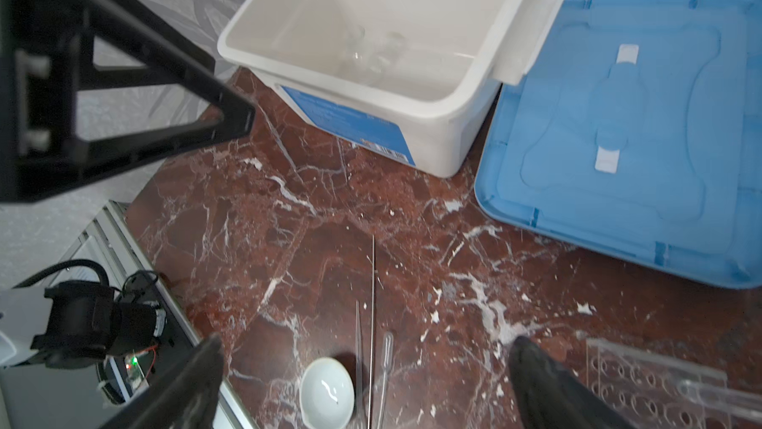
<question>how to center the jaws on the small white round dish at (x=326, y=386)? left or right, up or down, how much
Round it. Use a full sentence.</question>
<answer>Move 4 centimeters left and 24 centimeters down to align with the small white round dish.</answer>
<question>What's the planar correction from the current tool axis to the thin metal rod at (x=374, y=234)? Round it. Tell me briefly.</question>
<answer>Shift 2 centimeters right and 14 centimeters down.</answer>
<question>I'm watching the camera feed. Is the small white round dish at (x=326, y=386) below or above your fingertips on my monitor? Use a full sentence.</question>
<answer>The small white round dish at (x=326, y=386) appears below the fingertips in the photo.</answer>
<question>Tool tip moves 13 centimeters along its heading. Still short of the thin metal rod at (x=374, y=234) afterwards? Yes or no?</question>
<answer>yes</answer>
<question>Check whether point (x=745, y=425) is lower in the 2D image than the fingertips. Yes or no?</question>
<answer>Yes.</answer>
